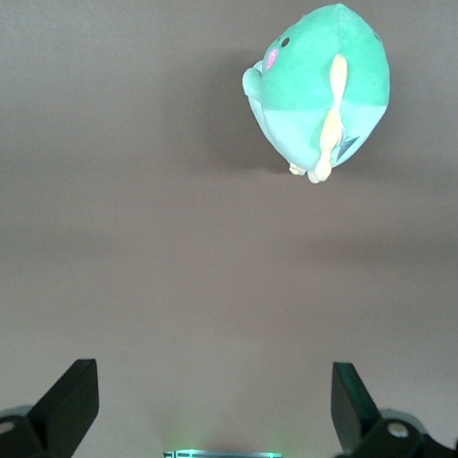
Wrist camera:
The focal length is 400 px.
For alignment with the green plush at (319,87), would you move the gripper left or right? right
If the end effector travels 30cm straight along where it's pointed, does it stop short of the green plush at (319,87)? no
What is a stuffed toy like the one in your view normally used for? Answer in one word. Play
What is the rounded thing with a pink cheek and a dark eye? It's a plush toy.
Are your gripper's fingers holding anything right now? No, they're empty.
